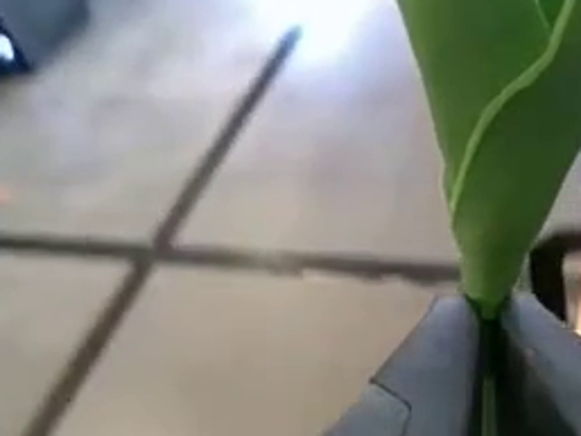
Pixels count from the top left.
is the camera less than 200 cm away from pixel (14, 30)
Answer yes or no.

No.

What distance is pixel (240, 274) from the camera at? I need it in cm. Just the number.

196.9

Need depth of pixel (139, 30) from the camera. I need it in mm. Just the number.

3215

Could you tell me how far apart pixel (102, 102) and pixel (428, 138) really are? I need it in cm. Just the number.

131.4

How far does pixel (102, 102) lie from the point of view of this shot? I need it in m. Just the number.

2.847

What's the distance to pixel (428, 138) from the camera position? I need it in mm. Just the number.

2130

